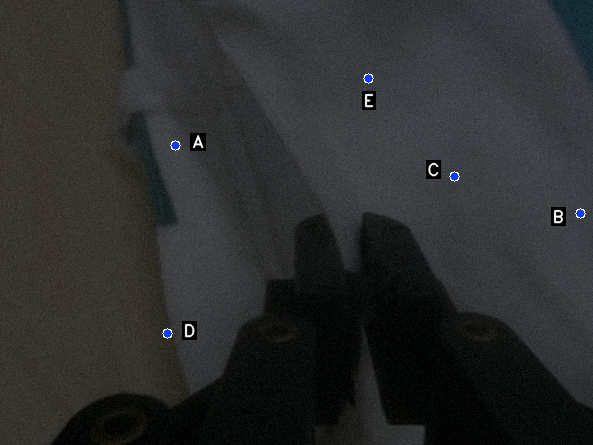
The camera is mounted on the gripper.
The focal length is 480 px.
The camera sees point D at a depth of 12.9 cm.
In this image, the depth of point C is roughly 16.6 cm.
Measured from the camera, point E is 17.9 cm away.
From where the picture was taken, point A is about 16.1 cm away.
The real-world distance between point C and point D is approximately 10.7 cm.
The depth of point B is 16.4 cm.
